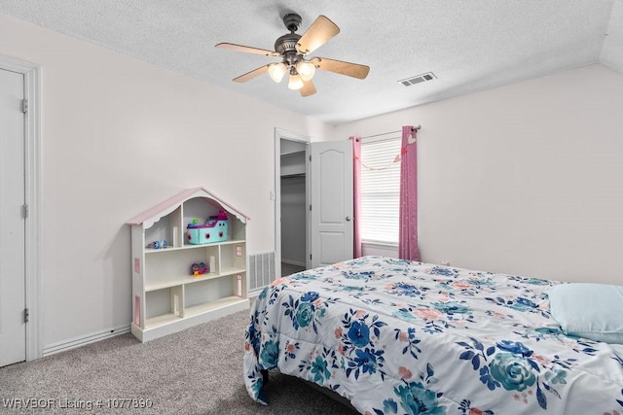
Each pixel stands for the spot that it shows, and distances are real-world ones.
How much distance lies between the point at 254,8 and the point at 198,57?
1.00m

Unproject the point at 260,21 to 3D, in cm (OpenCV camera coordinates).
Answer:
(-38, -139, 214)

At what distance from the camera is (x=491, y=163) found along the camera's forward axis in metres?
3.34

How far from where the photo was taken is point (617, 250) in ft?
8.68

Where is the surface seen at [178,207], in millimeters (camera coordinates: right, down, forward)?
(-1317, 0, 2846)

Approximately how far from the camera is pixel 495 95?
3.29 m

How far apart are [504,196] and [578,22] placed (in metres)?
1.69

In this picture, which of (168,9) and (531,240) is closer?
(168,9)

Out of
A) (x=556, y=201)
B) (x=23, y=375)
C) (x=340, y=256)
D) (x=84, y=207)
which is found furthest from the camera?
(x=340, y=256)

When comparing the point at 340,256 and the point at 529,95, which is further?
the point at 340,256

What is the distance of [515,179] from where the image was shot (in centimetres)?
318

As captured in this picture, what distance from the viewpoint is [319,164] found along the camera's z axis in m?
4.48

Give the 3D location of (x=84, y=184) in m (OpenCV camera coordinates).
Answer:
(-1.94, -0.20, 2.45)

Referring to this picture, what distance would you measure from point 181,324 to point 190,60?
2.53 m

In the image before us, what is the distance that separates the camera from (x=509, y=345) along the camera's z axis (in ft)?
3.63

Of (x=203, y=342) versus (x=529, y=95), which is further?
(x=529, y=95)

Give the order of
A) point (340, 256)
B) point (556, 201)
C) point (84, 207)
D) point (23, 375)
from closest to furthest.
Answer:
point (23, 375)
point (84, 207)
point (556, 201)
point (340, 256)

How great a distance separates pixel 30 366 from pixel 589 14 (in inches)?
187

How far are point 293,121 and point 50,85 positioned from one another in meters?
2.72

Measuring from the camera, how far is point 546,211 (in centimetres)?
299

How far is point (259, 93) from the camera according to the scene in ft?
11.8

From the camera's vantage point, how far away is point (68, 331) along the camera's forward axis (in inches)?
92.8

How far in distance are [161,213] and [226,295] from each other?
1.30 meters
